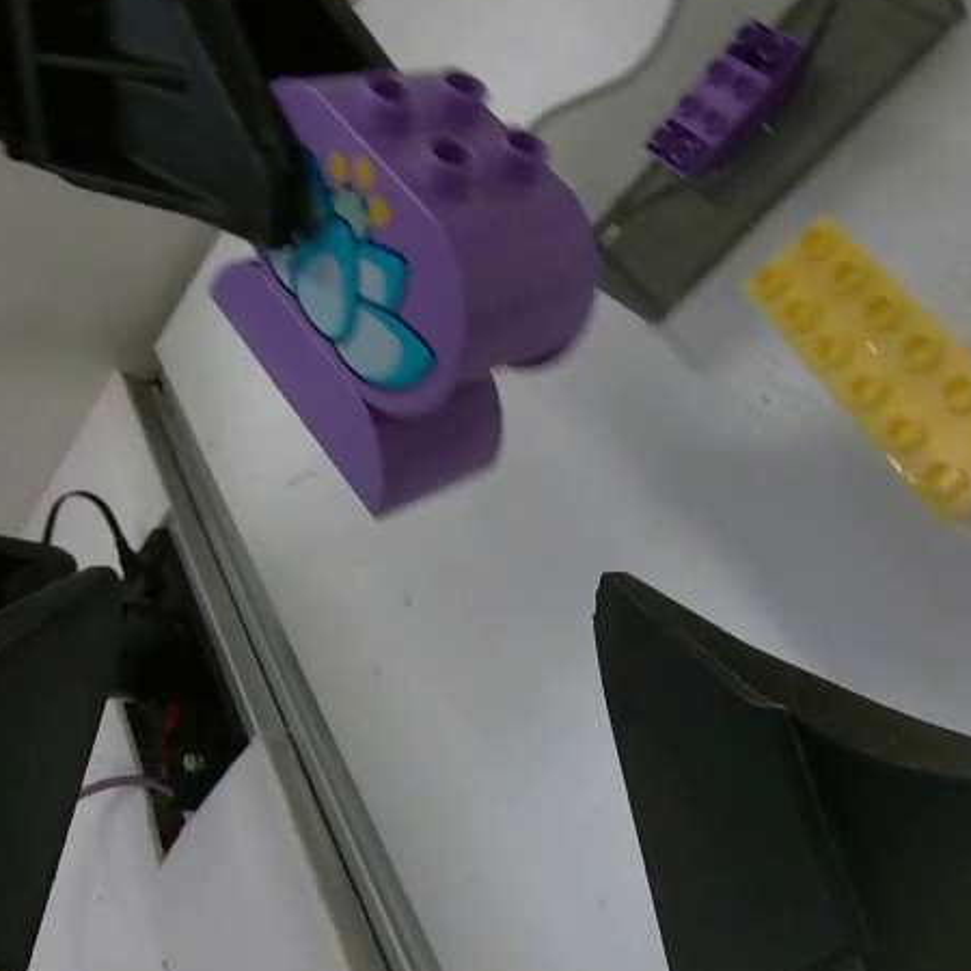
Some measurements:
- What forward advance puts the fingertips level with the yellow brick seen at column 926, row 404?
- 2.9 inches
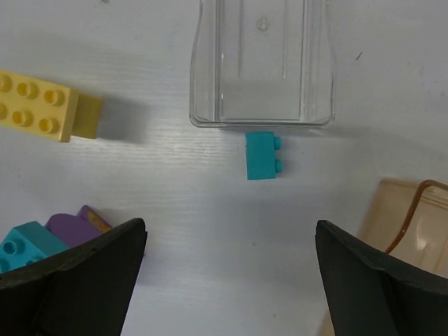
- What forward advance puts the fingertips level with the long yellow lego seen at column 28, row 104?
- 2.6 inches
